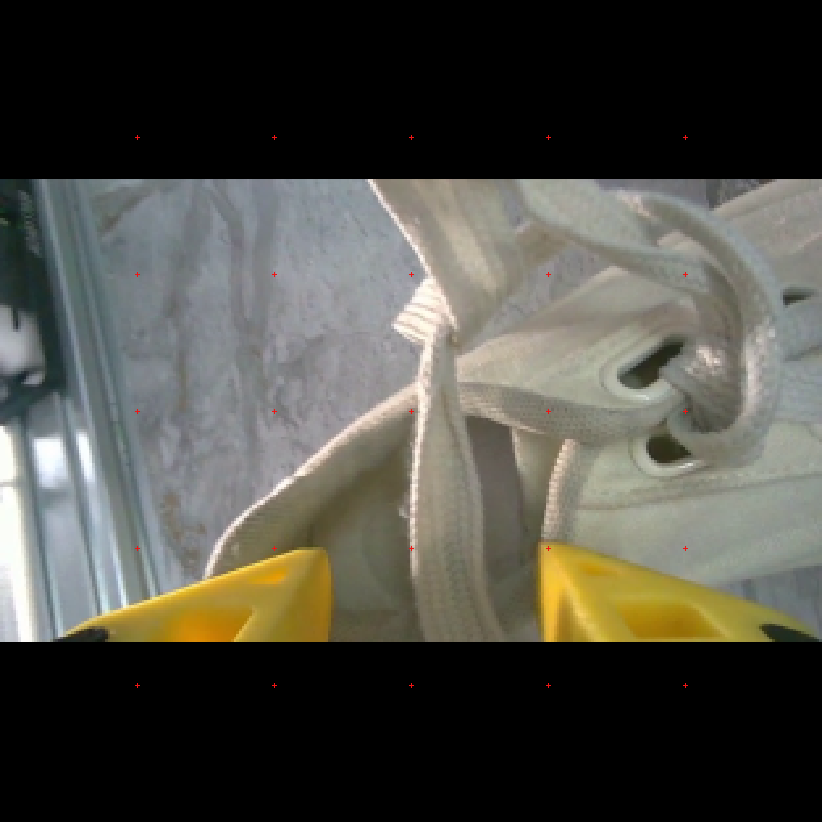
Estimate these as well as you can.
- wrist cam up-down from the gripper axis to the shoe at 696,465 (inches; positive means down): -0.6
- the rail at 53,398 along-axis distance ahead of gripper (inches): 6.8
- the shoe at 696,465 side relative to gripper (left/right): right
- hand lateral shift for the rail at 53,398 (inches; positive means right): -7.7
